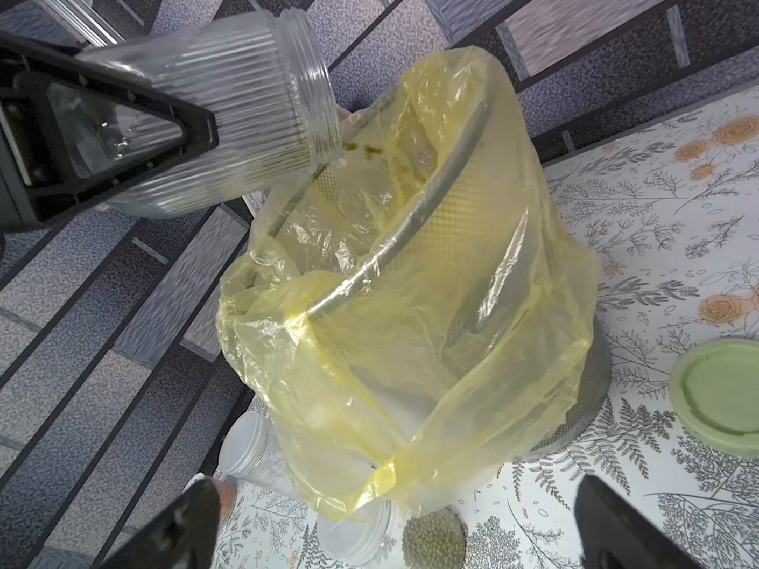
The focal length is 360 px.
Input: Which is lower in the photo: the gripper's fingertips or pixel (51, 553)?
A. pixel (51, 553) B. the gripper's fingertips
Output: A
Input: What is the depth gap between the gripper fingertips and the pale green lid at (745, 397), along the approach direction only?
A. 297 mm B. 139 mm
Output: B
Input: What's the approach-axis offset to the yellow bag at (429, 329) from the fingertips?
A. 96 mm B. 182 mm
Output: A
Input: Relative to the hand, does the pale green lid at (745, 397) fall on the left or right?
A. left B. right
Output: B
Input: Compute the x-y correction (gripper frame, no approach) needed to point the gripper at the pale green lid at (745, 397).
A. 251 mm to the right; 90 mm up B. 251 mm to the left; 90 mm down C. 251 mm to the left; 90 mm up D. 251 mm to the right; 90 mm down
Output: D
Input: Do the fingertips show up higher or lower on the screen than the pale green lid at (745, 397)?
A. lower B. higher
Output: A
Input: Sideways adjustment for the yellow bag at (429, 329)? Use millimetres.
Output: 18 mm to the right
